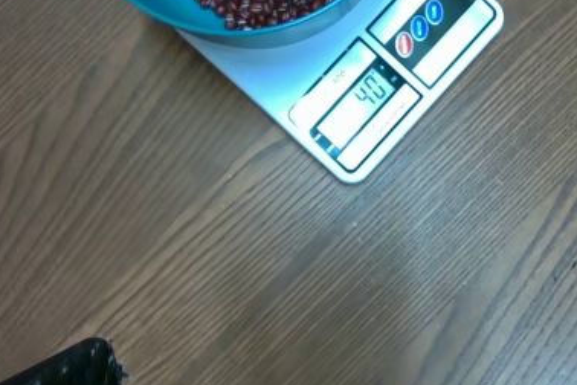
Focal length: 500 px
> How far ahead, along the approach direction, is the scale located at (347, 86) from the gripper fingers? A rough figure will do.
The scale located at (347, 86) is 24 centimetres ahead.
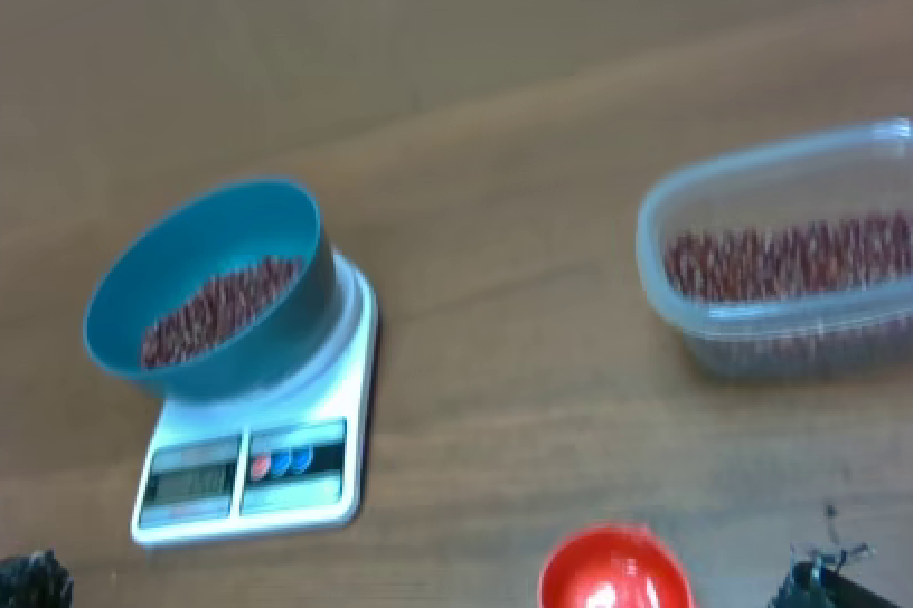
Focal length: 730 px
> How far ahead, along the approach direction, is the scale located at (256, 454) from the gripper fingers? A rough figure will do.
The scale located at (256, 454) is 31 centimetres ahead.
